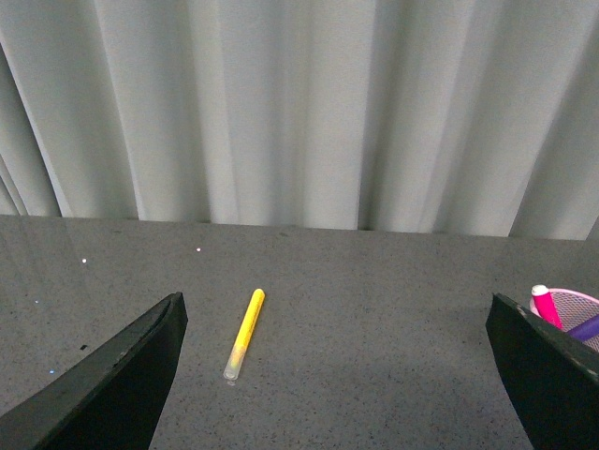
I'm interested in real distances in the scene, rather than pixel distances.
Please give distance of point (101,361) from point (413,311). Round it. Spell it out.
Forty-seven centimetres
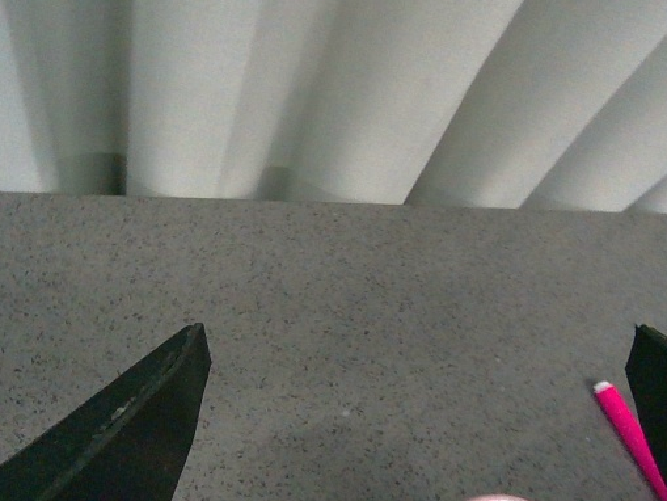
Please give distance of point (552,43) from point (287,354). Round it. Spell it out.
Thirty-one centimetres
